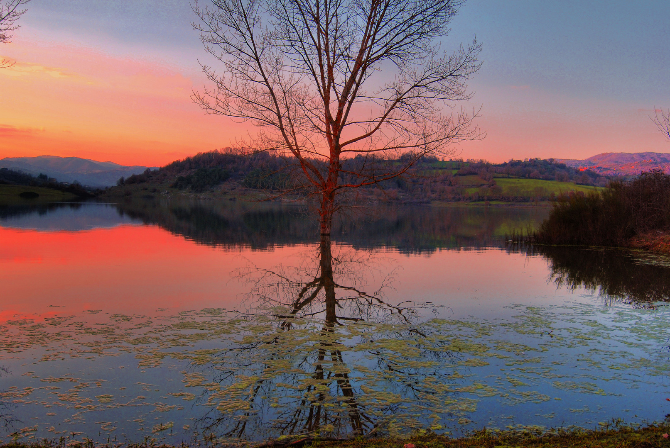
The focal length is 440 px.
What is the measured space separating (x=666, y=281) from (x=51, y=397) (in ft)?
46.4

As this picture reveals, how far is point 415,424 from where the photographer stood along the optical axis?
13.2ft

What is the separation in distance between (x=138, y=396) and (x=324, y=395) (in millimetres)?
1857

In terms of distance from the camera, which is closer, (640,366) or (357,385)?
(357,385)

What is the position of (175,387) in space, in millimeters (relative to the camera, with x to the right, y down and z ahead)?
(-1684, 1730, 4668)

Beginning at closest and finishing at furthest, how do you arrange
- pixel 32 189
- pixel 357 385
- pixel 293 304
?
pixel 357 385 < pixel 293 304 < pixel 32 189

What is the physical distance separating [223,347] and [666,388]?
5.35 m

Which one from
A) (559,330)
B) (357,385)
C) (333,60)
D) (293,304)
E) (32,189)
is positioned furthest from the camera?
(32,189)

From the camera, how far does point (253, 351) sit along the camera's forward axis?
5855mm

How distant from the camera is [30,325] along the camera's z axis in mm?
6719

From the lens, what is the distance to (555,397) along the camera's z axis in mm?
4711

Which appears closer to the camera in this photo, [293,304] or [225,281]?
[293,304]

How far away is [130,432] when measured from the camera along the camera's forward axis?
373 centimetres

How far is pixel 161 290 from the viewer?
9688 mm

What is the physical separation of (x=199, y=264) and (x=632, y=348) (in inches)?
430

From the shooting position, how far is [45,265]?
39.8 ft

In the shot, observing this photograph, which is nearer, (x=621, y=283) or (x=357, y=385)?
(x=357, y=385)

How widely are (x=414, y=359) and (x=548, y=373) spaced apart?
160cm

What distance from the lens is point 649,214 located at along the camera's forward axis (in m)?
20.0

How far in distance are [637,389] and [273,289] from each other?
6.96 meters

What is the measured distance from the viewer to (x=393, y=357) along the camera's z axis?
574 centimetres

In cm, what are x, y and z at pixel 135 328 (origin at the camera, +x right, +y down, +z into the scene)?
(-306, 161, 676)

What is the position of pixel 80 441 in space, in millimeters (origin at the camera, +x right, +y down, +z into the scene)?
(-2053, 1753, 3557)
